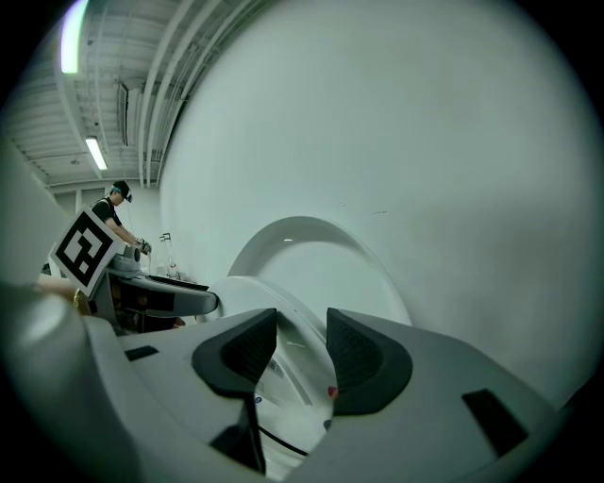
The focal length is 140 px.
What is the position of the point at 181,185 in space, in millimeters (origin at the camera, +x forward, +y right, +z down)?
(961, -1014, -462)

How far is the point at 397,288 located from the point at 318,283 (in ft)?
0.438

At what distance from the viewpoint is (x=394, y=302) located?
157 mm

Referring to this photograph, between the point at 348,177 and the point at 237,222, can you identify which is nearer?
the point at 348,177

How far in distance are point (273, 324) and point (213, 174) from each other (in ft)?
2.245

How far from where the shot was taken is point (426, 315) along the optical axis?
0.175 meters

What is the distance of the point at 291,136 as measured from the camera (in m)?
0.296

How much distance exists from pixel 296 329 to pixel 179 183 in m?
1.538

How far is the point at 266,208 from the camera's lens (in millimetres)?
362

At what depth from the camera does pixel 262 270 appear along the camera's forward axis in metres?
0.279

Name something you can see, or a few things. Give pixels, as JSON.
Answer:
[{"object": "person", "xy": [118, 212]}]

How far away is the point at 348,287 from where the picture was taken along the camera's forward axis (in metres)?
0.197

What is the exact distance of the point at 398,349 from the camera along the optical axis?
4.9 cm

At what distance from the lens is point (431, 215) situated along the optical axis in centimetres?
16.7

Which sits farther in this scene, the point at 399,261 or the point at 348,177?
the point at 348,177

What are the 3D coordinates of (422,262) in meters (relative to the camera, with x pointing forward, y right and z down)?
(0.180, 0.186, 0.036)

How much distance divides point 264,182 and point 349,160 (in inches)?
8.82
